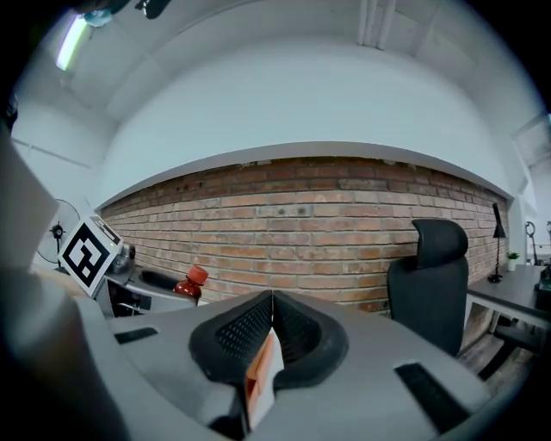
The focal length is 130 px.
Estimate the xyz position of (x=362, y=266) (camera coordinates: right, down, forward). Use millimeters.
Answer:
(340, 171, 452)

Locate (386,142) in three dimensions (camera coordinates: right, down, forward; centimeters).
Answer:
(40.9, -30.1, 35.0)

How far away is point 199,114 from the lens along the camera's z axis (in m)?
0.539

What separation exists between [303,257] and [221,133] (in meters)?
0.629

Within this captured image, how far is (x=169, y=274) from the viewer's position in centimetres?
62.6

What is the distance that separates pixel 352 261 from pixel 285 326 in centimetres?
48.5

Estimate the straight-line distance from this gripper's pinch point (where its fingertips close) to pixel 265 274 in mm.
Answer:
446

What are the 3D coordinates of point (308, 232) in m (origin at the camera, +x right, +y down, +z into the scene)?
(0.127, 0.034, 0.508)

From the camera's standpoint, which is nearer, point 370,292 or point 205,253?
point 370,292

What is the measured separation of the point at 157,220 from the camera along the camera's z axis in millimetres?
686

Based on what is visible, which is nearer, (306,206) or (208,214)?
(306,206)

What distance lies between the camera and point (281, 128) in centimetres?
43.0

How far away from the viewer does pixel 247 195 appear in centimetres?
57.2

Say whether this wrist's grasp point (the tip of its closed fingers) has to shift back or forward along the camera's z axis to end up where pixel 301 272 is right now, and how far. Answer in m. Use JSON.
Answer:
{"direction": "forward", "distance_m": 0.389}

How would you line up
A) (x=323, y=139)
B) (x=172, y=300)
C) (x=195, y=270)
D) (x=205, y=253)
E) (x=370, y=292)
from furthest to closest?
(x=205, y=253) > (x=370, y=292) > (x=323, y=139) > (x=195, y=270) > (x=172, y=300)

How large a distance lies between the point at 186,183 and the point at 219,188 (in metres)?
0.259

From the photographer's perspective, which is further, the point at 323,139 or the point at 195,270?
the point at 323,139

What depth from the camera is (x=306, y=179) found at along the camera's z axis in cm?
52.9

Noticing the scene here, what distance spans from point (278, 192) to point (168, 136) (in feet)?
2.574

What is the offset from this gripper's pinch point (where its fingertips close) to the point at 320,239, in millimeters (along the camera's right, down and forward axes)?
(180, 11, 389)

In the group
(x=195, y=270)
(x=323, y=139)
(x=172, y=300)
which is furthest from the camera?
(x=323, y=139)

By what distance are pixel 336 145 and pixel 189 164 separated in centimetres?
62.8

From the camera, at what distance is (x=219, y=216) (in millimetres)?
589

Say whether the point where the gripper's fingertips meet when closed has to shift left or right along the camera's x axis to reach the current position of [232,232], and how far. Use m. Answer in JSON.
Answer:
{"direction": "left", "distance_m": 0.189}

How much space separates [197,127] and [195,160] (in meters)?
0.227

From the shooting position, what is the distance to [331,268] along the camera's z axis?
1.562ft

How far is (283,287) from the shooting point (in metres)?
0.502
